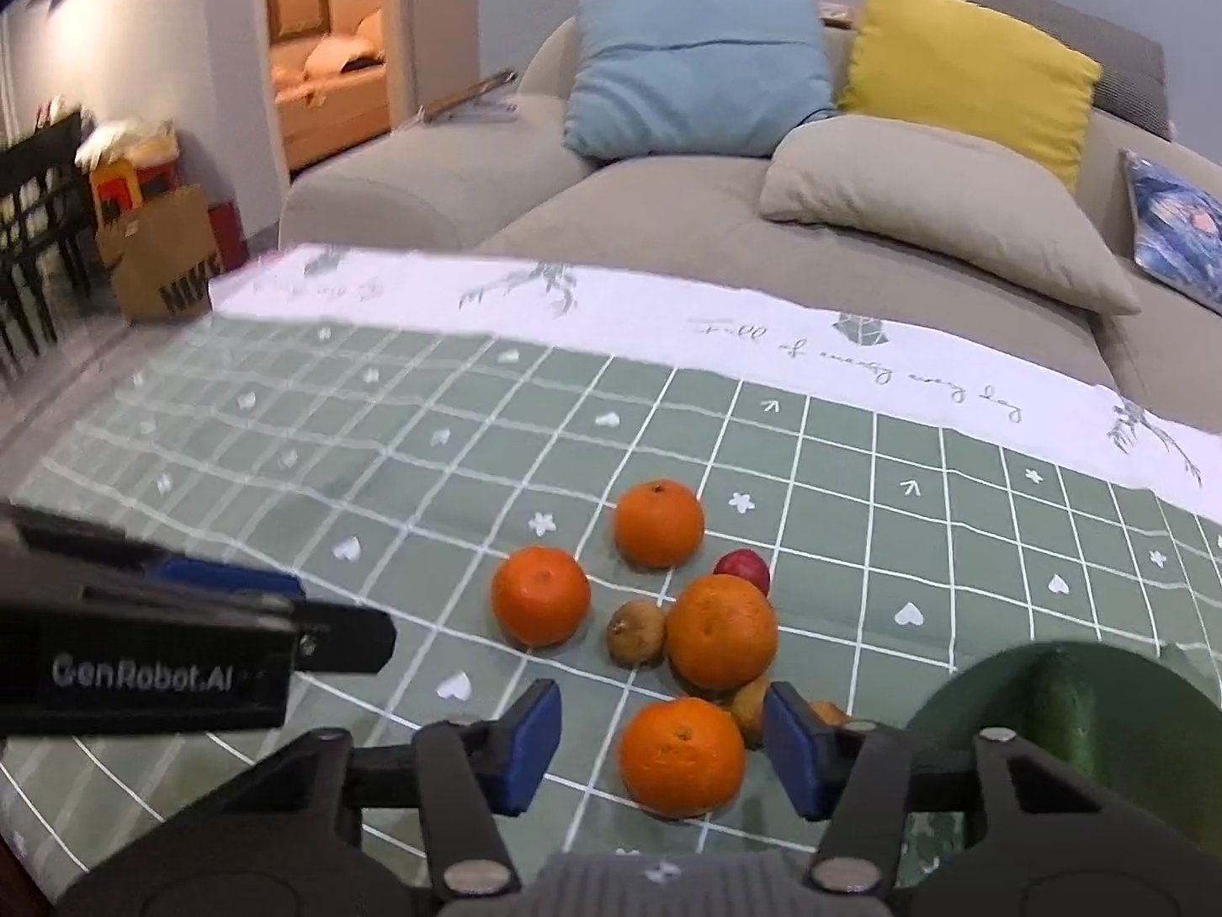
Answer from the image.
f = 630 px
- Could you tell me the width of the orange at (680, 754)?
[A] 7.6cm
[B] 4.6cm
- B
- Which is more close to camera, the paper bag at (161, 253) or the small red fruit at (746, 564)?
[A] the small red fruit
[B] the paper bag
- A
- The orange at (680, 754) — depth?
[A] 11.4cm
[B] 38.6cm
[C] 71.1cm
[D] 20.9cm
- D
